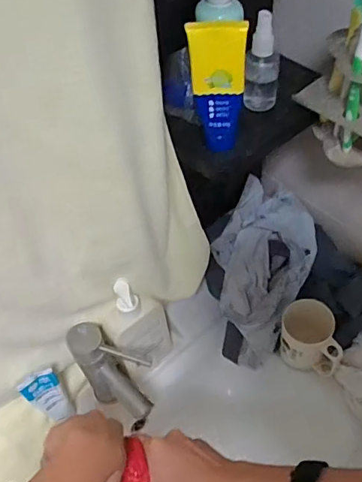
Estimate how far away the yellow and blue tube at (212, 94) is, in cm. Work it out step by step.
Opposite edges: (217, 21), (221, 151)
Physical size ≈ 12.7 cm
Size in pixels = √((221 − 217)² + (151 − 21)²) = 130 px
Focal length ≈ 460 px
Depth = focal length × physical size ÷ size in pixels = 460 × 12.7 ÷ 130 = 44.9 cm
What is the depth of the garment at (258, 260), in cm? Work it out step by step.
Opposite edges: (308, 211), (239, 365)
Physical size ≈ 27.2 cm
Size in pixels = √((308 − 239)² + (365 − 211)²) = 169 px
Depth = focal length × physical size ÷ size in pixels = 460 × 27.2 ÷ 169 = 74.0 cm
